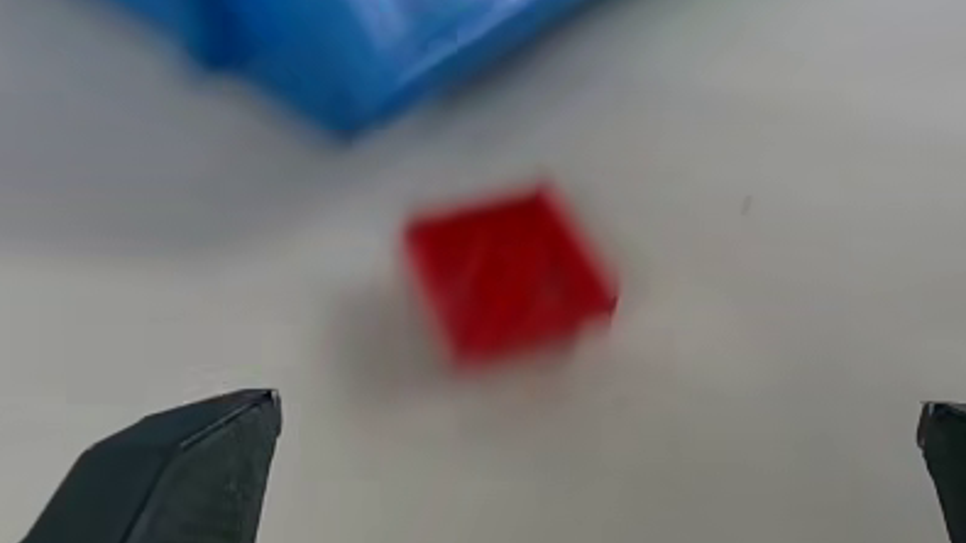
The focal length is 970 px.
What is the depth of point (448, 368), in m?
0.172
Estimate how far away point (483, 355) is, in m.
0.170
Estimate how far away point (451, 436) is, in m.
0.161
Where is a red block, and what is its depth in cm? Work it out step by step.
Location: (512, 275)
Opposite edges: (421, 297), (597, 254)
Apparent size = √((597 − 421)² + (297 − 254)²) = 181 px
Actual size ≈ 3.3 cm
Distance from the camera = focal length × actual size / apparent size = 970 × 3.3 / 181 = 17.7 cm
